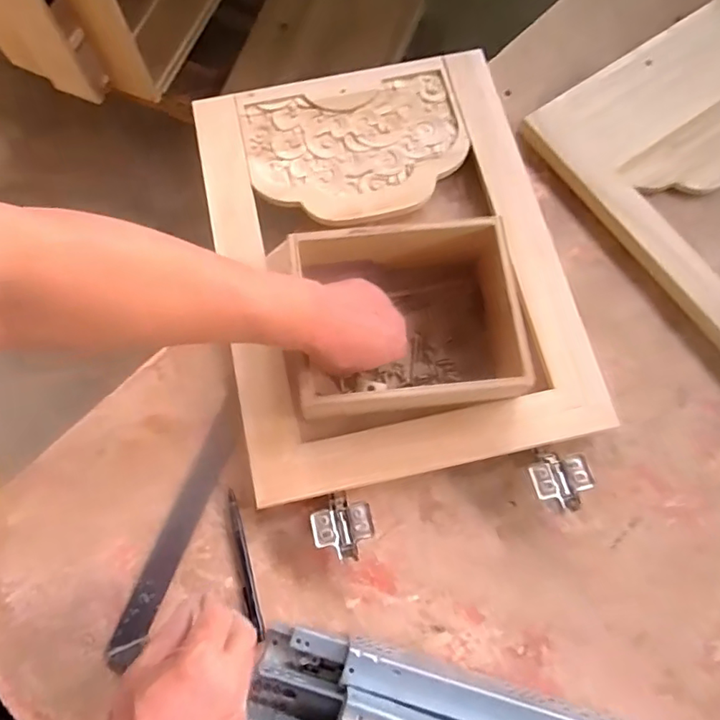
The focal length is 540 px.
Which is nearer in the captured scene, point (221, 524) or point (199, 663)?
point (199, 663)

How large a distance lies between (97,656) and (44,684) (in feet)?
0.17

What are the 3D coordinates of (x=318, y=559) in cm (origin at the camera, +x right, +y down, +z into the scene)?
(-4.0, 19.2, 52.0)

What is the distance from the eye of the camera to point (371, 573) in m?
0.52

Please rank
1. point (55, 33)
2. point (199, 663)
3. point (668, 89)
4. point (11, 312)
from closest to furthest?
point (11, 312), point (199, 663), point (668, 89), point (55, 33)

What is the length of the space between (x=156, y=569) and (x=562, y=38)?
0.77 m

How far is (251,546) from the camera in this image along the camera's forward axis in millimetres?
522

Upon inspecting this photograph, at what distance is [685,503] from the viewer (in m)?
0.54

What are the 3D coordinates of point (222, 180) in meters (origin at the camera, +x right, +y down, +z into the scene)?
(-0.155, -0.201, 0.604)

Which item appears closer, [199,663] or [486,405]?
[199,663]

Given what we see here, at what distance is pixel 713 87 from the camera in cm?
65.6

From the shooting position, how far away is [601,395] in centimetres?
54.4

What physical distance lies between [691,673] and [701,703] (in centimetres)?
2.4

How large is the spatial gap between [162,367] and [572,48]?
24.60 inches

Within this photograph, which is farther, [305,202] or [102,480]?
[305,202]

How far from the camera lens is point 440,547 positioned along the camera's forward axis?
52.7cm

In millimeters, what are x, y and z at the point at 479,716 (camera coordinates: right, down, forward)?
(99, 297, 452)

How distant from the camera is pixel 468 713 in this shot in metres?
0.45

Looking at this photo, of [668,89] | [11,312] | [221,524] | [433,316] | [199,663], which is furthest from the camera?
[668,89]

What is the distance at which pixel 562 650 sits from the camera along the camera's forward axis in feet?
1.65

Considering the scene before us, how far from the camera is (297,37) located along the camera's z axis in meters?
1.50

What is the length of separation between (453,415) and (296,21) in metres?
1.41

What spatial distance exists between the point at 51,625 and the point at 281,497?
245 mm
